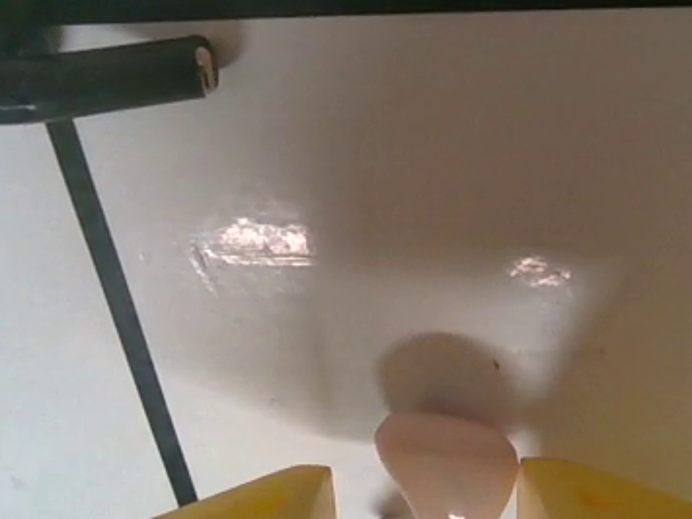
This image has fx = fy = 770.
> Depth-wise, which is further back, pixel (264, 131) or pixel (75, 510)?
pixel (75, 510)
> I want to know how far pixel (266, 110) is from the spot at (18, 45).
approx. 2.5 centimeters
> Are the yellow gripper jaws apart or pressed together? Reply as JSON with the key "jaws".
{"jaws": "apart"}
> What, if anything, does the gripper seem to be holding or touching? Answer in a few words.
a smooth, rounded pink object, seemingly touching the right jaw
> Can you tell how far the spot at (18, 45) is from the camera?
approx. 7.7 centimeters
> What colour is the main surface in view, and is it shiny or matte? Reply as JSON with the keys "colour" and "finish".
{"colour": "white", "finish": "shiny"}
